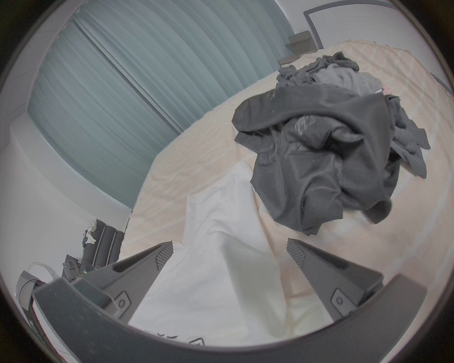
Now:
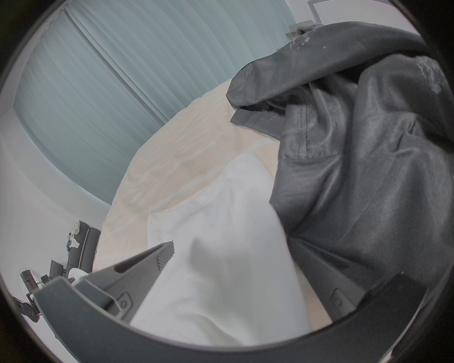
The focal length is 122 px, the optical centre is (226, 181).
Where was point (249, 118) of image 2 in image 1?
[245, 139]
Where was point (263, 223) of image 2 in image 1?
[246, 191]
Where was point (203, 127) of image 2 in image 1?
[216, 142]
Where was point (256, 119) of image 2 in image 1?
[248, 140]
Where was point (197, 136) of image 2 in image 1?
[212, 148]
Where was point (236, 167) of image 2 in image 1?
[236, 168]
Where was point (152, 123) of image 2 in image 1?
[168, 132]
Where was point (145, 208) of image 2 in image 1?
[178, 196]
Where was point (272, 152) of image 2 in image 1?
[255, 160]
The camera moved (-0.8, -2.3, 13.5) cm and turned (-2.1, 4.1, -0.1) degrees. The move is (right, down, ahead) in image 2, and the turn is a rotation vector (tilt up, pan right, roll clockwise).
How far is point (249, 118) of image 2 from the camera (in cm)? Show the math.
Same point in image 1: (245, 139)
Lens distortion: too large to triangulate
Estimated depth: about 18.6 cm
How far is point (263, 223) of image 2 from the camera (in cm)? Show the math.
Same point in image 1: (246, 191)
Lens distortion: small
Without the rotation = (246, 191) rotated by (2.1, -4.1, 0.1) degrees = (237, 186)
Shift in y = 186 - 223 = -37 px
Pixels from centre = 186 - 181 = 5 px
Depth = (focal length * move down - pixels from centre * move ahead) / shift = (122 * (-2.3) - 5 * 13.5) / (-37) = (-280.6 - 67.5) / (-37) = -348.1 / (-37) = 9.4 cm
